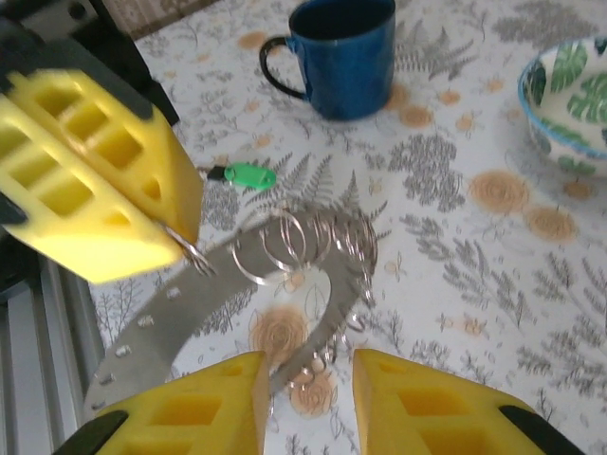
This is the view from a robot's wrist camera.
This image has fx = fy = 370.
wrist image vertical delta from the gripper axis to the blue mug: Up 2.9 in.
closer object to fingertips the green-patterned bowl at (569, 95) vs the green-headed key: The green-headed key.
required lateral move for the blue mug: Right.
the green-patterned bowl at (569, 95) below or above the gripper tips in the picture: Above.
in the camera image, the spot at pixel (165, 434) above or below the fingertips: Below.
